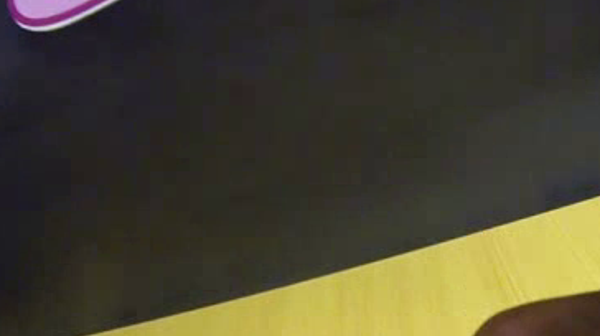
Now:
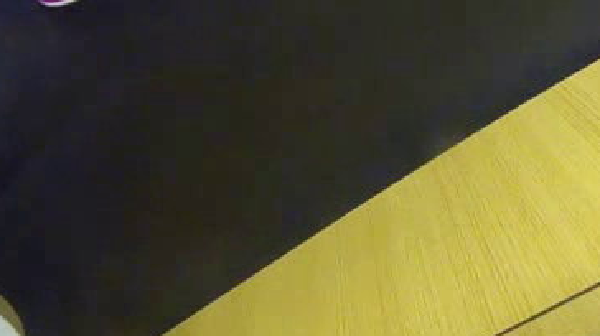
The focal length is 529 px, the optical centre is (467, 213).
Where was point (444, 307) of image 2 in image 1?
out of view
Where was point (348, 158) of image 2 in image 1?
[259, 246]
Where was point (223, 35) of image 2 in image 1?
[171, 104]
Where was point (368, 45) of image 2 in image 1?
[306, 148]
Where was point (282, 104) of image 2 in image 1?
[209, 182]
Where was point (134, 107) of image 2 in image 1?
[74, 145]
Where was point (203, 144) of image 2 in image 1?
[128, 196]
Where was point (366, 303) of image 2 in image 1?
out of view
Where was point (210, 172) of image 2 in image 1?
[127, 222]
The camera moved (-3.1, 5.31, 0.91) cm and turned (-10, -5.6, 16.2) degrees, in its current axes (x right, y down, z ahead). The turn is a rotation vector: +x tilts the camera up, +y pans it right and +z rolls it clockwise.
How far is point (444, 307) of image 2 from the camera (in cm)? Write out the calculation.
In image 1: out of view, so can't triangulate
Depth ≈ 37.9 cm
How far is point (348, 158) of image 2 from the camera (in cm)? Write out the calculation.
In image 1: (259, 246)
Lens distortion: too large to triangulate
Depth ≈ 45.4 cm
